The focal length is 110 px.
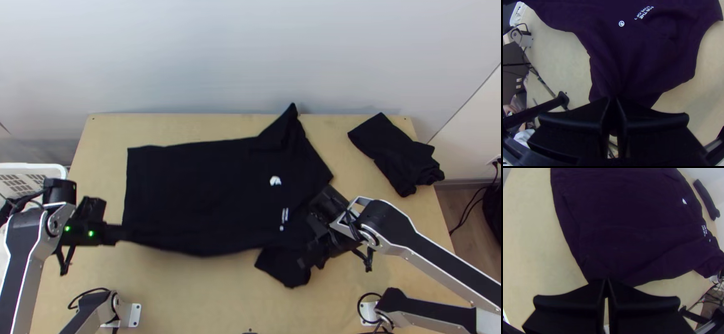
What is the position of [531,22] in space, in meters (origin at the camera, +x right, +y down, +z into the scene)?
(-0.405, -0.280, 0.334)

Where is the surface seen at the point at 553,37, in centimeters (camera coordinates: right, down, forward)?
(-21.0, -14.9, 29.5)

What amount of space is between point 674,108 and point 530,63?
1.884 feet

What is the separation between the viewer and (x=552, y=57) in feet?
1.013

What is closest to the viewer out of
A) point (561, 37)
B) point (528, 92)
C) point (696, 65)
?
point (696, 65)

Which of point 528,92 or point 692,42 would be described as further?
point 528,92

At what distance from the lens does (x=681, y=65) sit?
169mm

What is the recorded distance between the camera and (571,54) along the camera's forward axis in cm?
28.0

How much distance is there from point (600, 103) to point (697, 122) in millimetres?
286

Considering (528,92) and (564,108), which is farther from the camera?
(528,92)

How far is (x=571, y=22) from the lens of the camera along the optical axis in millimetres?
197

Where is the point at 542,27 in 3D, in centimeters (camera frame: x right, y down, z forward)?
(-28.8, -21.5, 30.8)

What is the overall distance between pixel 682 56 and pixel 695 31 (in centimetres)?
6.8

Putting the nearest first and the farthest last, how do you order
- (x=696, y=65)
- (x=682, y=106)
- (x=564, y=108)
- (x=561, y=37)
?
(x=696, y=65) < (x=682, y=106) < (x=561, y=37) < (x=564, y=108)

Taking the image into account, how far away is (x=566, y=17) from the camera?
0.653 feet

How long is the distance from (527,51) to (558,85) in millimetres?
291

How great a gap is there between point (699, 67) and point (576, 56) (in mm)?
321

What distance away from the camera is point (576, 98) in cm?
30.2

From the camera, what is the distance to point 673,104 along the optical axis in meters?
0.219

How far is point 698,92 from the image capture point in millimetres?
193

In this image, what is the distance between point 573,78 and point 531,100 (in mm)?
342

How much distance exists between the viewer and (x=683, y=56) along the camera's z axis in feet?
0.550

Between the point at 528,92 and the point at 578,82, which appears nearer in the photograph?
the point at 578,82
